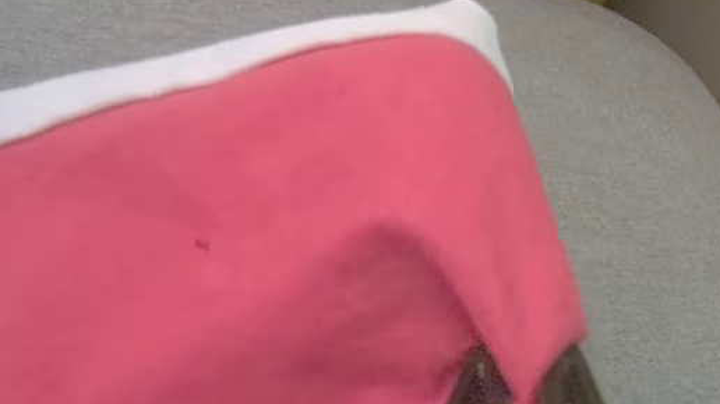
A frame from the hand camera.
### Distance from pixel x=645, y=42 to pixel x=631, y=70? [meters]
0.036 m

### From where this photo was taken, how far away is pixel x=645, y=42? [meters]
0.358 m

### What's farther from the viewpoint: pixel x=681, y=258 or pixel x=631, y=70?
pixel x=631, y=70

### From where this photo was taken, how far away is pixel x=655, y=70? [meters]
0.340 m

### ok so pixel x=630, y=396 and pixel x=698, y=146, which one is further away from the camera in this shot
pixel x=698, y=146

### How much distance separates the camera from pixel x=611, y=248? [meters]
0.244 m

